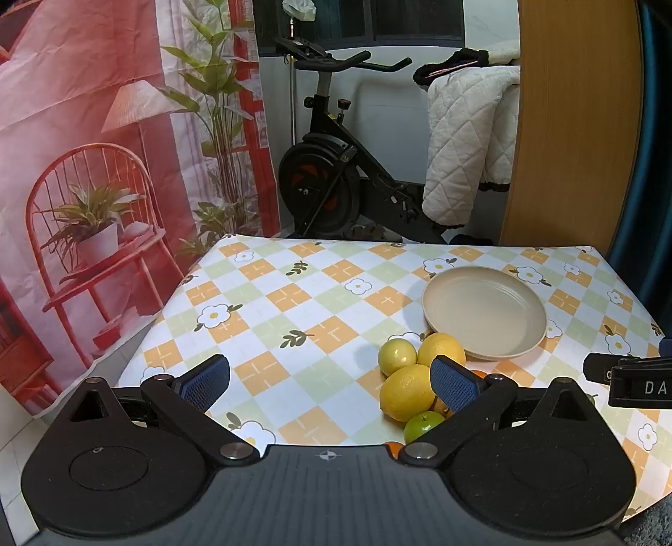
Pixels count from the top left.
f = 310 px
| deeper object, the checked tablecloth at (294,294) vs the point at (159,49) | point at (159,49) |
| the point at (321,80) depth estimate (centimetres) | 110.5 |
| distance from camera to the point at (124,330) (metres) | 0.857 |
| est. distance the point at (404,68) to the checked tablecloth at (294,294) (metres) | 1.211 |
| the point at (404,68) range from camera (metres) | 1.119 |
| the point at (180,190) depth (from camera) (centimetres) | 89.4 |
